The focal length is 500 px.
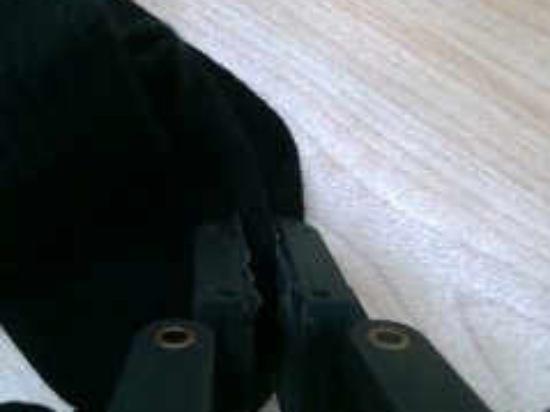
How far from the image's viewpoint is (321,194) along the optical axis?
0.121 m

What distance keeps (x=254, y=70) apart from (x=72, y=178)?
0.061m

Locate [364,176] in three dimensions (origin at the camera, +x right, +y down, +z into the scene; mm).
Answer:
(21, -7, 122)

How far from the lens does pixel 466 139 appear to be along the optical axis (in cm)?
12.0

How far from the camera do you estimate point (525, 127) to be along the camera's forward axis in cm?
11.9

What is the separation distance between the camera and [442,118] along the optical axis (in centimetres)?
12.2

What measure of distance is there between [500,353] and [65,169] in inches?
3.78

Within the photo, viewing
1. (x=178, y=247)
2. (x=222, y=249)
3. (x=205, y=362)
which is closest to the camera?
(x=205, y=362)

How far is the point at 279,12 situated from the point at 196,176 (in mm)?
55

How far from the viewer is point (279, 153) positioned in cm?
11.4

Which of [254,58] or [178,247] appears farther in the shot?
[254,58]

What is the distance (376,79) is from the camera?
0.412 ft

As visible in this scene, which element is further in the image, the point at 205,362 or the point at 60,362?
the point at 60,362

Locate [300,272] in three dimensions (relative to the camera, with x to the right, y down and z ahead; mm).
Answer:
(4, 10, 78)

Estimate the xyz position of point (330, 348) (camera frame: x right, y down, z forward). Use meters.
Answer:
(0.008, 0.020, 0.071)

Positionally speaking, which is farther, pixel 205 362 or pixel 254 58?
pixel 254 58

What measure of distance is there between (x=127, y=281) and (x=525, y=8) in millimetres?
110

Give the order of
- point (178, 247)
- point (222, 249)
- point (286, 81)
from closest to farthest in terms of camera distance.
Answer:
point (222, 249) → point (178, 247) → point (286, 81)

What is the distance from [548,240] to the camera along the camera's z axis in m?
0.114

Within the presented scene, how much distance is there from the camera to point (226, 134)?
9.9 centimetres

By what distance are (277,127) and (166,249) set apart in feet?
0.128

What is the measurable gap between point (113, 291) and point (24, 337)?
0.027m

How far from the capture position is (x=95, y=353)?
0.108 m
